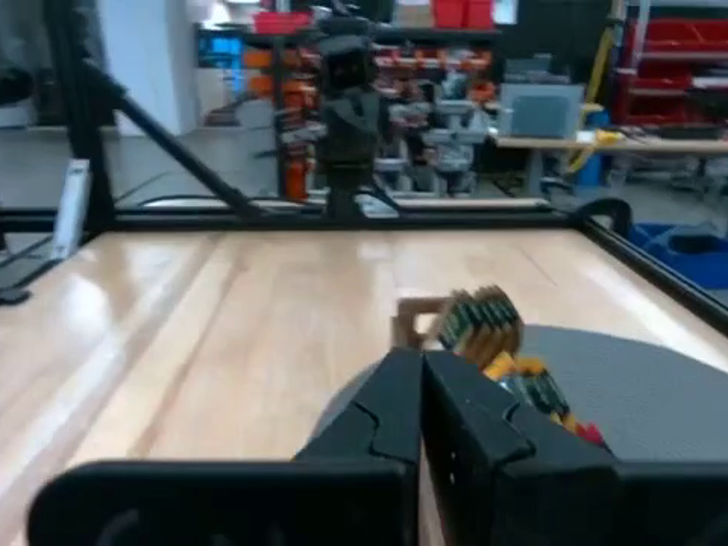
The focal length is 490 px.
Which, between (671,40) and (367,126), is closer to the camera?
(367,126)

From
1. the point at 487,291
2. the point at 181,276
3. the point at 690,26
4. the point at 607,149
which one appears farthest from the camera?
the point at 690,26

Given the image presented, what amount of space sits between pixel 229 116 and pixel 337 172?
426.4 cm

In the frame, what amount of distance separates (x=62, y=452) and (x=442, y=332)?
262mm

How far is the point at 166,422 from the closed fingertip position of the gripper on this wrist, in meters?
0.296

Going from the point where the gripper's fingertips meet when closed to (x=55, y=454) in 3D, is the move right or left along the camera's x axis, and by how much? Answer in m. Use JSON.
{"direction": "left", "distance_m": 0.211}

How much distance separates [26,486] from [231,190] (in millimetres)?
498

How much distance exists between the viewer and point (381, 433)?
0.066 metres

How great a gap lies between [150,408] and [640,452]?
1.113ft

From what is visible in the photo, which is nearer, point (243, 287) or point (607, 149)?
point (243, 287)

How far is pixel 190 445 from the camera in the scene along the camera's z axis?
12.91 inches

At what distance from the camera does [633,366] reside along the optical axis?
0.406 m

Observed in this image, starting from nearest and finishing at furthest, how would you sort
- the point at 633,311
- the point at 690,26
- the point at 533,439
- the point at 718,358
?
the point at 533,439, the point at 718,358, the point at 633,311, the point at 690,26

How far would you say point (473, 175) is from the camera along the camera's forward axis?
2232 millimetres

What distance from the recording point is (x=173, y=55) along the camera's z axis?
14.257 feet

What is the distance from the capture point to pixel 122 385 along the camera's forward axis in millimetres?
388

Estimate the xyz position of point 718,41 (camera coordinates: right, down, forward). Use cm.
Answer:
(249.4, -162.9, 343.5)

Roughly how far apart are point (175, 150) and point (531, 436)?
2.313 ft

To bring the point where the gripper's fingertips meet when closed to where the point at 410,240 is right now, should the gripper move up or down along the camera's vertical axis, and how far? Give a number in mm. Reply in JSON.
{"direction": "up", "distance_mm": 65}

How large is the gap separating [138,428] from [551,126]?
216.6 cm

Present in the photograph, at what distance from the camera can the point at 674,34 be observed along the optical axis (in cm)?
344.7

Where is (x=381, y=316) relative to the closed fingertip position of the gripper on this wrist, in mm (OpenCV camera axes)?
(5, 24, 389)

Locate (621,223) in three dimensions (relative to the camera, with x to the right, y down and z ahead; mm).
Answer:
(395, -76, 754)

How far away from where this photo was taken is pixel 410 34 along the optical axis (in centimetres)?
199.6

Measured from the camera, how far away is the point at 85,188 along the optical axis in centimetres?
68.4

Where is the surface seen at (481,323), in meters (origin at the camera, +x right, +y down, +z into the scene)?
(0.076, 0.033, 0.319)

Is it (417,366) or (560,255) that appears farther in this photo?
(560,255)
